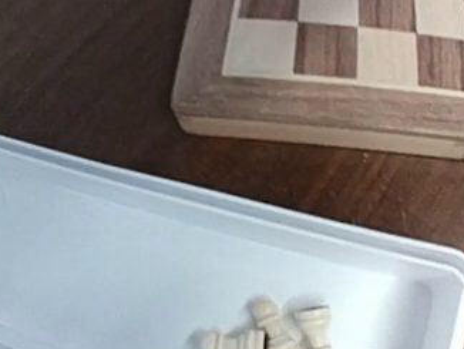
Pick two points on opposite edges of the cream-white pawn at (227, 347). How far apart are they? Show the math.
Physical size ≈ 2.7 cm
Edge pixels: (201, 347), (264, 347)
Size in the image = 264 − 201 = 63 px
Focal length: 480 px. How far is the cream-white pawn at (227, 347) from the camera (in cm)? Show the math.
Depth = focal length × physical size / size in the image = 480 × 2.7 / 63 = 20.6 cm
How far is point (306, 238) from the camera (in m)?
0.19
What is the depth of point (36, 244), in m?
0.22
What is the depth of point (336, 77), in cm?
21.6
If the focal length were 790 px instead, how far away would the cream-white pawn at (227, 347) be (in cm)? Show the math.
Depth = focal length × physical size / size in the image = 790 × 2.7 / 63 = 33.9 cm
